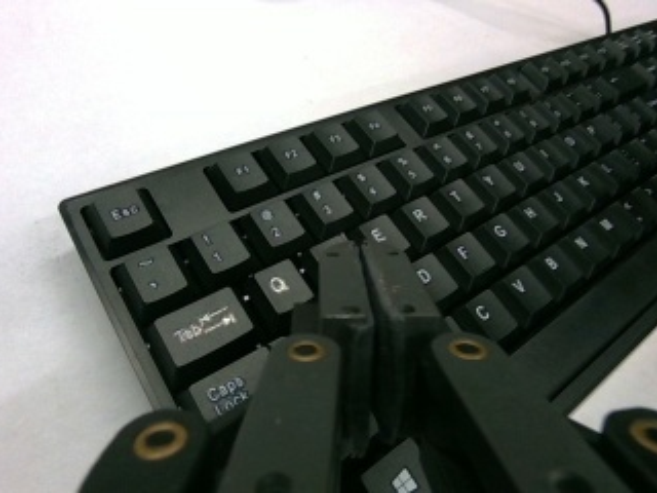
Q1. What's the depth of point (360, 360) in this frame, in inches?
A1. It's about 3.0 in away.

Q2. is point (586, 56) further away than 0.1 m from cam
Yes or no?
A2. Yes

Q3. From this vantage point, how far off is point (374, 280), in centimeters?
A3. That's 8.9 cm.

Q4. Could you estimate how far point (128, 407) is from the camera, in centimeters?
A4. I'd say 11.7 cm.

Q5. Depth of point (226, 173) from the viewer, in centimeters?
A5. It's about 14.1 cm away.

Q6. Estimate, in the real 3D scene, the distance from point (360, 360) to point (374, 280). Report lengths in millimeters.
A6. ~18 mm

